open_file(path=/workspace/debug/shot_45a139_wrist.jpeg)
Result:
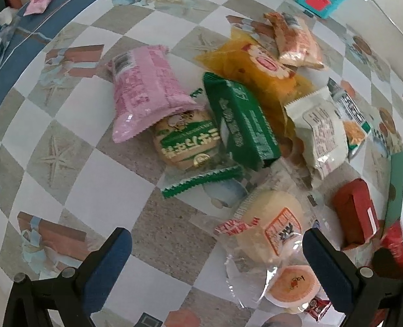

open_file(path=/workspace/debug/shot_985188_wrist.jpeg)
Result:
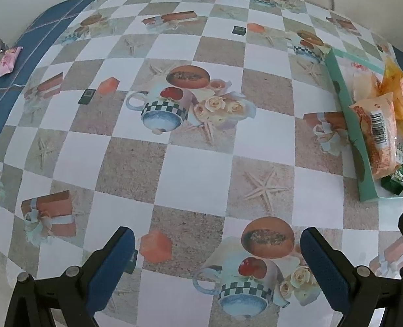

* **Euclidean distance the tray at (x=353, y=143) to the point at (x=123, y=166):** 262 mm
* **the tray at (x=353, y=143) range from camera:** 192 mm
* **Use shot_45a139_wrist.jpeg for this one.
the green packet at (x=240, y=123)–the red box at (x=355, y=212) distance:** 140 mm
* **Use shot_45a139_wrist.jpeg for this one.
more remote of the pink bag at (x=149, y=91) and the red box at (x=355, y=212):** the red box
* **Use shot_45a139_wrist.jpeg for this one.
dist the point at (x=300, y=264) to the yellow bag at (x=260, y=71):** 167 mm
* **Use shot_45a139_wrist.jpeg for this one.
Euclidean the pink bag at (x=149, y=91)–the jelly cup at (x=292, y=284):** 184 mm
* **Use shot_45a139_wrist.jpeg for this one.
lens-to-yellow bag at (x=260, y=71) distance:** 147 mm
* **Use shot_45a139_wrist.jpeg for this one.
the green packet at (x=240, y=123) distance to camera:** 137 mm
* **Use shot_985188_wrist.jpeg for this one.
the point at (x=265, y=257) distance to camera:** 161 mm
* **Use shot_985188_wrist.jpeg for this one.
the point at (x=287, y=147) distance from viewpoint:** 197 mm
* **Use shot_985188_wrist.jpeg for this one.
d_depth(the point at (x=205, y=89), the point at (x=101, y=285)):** 156 mm
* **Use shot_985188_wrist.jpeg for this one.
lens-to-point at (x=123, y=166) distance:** 190 mm
